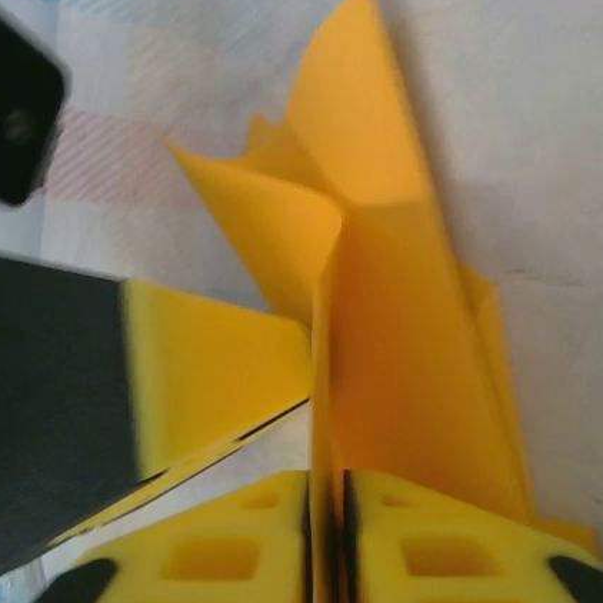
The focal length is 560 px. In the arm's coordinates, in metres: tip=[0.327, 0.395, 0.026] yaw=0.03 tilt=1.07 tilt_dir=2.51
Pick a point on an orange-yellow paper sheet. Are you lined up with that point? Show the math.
Orange-yellow paper sheet: at (326, 206)
Spot straight below the gripper: (403, 483)
Gap right in the image ≈ -0.014 m
Gap up in the image ≈ 0.054 m
Image right, in the arm's axes = (cos(yaw), sin(yaw)) = (cos(0.03), sin(0.03)) = (1.000, 0.030)
Image up, in the arm's axes = (-sin(yaw), cos(yaw)) = (-0.030, 1.000)
Move = gap right * image right + gap up * image up = -0.014 * (1.000, 0.030) + 0.054 * (-0.030, 1.000) = (-0.016, 0.054) m
Target = tip + move = (0.327, 0.395) + (-0.016, 0.054) = (0.311, 0.449) m
Distance to move = sqrt((-0.016)^2 + 0.054^2) = 0.056 m
Lined up (within 0.02 m)? 0.056 >= 0.02, so no
